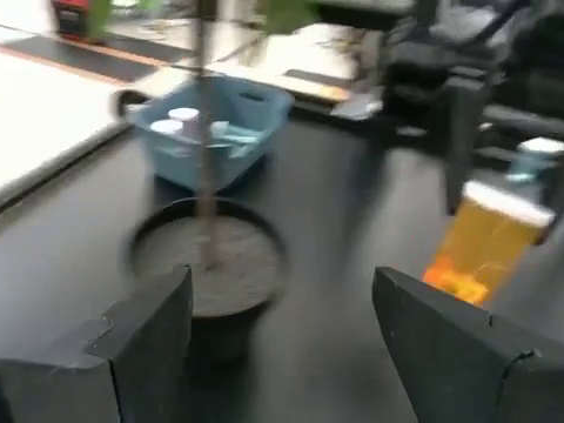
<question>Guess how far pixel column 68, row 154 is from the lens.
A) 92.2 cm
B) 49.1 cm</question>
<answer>B</answer>
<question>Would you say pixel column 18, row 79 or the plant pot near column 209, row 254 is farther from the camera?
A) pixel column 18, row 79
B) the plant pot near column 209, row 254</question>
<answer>A</answer>
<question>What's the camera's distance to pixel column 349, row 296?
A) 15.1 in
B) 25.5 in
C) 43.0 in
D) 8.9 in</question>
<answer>A</answer>
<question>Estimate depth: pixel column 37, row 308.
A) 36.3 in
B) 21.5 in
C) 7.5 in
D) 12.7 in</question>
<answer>D</answer>
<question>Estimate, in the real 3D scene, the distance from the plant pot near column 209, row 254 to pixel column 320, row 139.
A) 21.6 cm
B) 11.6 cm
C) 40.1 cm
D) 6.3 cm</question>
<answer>C</answer>
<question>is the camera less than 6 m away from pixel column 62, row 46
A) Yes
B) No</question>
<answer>A</answer>
